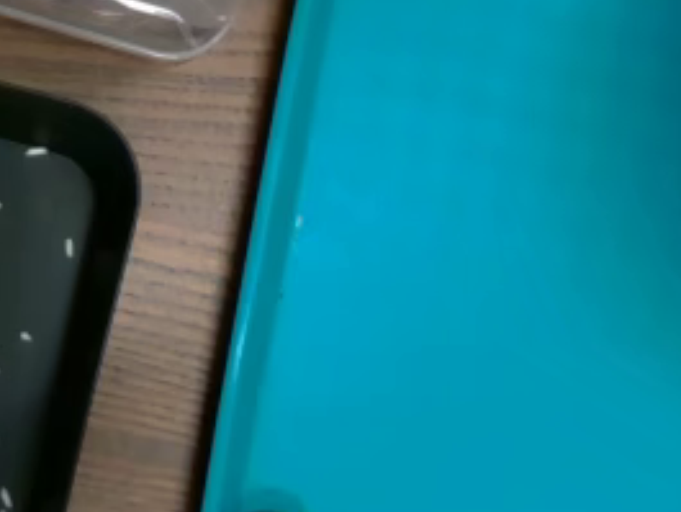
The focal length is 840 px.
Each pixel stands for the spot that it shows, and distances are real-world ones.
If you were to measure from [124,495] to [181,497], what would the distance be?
20 mm

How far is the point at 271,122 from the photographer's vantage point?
28.9 centimetres

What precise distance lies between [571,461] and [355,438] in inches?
3.36

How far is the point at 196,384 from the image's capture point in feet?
0.916

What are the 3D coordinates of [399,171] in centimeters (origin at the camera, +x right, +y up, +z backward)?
(1.9, 2.9, -30.3)

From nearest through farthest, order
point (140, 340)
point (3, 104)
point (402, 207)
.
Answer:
1. point (3, 104)
2. point (140, 340)
3. point (402, 207)

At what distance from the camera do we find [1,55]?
25.8cm

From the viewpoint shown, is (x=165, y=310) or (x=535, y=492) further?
(x=535, y=492)

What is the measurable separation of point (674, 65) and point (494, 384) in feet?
0.445

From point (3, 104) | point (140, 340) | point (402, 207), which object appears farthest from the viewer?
point (402, 207)

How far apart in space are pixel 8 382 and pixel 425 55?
0.181 meters

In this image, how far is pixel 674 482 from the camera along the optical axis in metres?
0.342

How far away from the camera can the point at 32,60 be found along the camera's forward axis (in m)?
0.261

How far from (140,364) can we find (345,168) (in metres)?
0.097

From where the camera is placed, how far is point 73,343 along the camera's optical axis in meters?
0.261

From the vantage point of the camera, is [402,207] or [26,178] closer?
[26,178]

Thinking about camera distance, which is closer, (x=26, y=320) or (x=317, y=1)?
(x=26, y=320)

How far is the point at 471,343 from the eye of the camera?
0.312m

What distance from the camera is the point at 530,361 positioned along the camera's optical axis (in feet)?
1.051

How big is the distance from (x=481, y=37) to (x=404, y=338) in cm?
10.9

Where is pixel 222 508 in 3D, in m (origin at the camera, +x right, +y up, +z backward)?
(-0.040, -0.085, -0.274)

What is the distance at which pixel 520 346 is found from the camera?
319 mm

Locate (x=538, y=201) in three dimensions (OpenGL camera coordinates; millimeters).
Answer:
(69, 19, -322)
